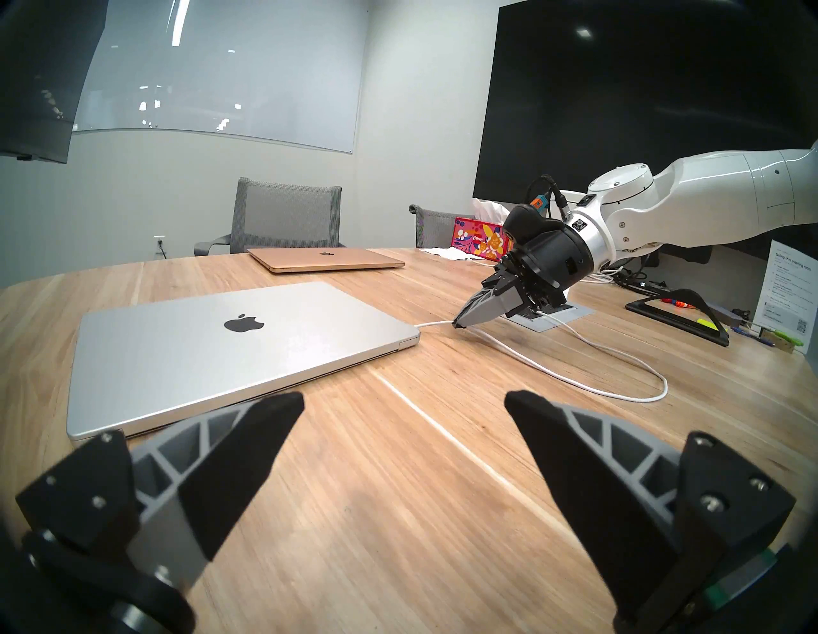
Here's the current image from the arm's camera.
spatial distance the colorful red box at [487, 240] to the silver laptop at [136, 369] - 97.9 centimeters
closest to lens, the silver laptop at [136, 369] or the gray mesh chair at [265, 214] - the silver laptop
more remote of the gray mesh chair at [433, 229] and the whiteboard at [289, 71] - the whiteboard
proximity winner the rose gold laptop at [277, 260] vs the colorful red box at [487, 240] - the rose gold laptop
